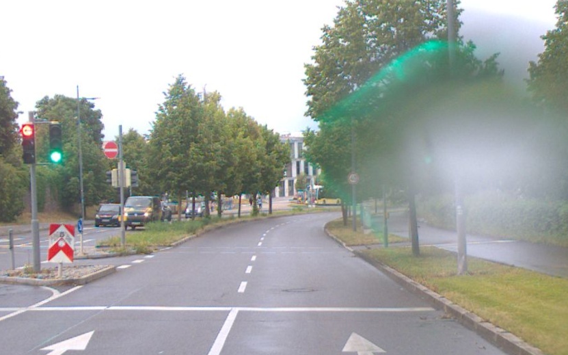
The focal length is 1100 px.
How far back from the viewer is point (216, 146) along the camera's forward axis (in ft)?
198

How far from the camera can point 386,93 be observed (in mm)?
33318

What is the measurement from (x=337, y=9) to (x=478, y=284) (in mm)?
15234

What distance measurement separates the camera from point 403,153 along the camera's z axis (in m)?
29.2

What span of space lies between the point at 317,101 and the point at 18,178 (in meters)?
45.7

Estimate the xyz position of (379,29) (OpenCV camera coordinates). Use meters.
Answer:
(2.79, -4.09, 31.98)

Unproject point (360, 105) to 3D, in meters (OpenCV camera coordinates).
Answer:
(2.15, -1.92, 30.85)

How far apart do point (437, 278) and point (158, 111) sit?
139ft

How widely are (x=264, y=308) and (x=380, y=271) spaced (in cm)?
910

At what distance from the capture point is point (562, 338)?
11204mm

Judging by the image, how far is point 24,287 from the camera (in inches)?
780

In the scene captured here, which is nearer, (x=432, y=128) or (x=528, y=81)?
(x=432, y=128)

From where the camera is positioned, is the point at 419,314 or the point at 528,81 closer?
the point at 419,314

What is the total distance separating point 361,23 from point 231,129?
45.5 m

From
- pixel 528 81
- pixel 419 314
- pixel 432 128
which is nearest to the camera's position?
pixel 419 314

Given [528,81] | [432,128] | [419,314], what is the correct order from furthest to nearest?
[528,81] > [432,128] > [419,314]

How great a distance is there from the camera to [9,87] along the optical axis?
80200mm

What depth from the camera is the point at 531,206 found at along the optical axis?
39.1m

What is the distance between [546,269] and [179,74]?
42.5m

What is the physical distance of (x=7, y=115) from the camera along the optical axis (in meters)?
79.3

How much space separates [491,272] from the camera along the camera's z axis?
2166 cm

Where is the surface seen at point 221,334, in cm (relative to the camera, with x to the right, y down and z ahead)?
(-72, 173, 1282)
